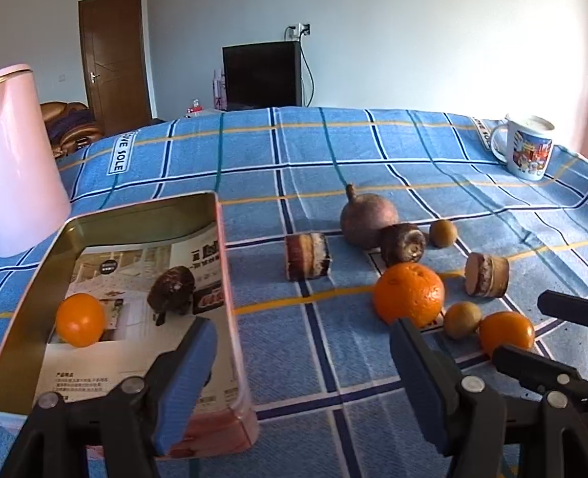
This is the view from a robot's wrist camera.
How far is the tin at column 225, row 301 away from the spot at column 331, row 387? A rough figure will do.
7 cm or so.
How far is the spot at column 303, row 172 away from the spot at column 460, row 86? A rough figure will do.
109 cm or so.
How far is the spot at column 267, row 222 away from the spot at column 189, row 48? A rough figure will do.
312 cm or so.
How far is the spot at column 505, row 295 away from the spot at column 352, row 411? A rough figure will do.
16 cm or so.
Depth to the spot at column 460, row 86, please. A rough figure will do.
It's 106 cm away.
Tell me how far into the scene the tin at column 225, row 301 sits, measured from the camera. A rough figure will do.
It's about 15 cm away.
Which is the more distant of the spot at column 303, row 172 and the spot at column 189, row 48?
The spot at column 189, row 48, it's more distant.
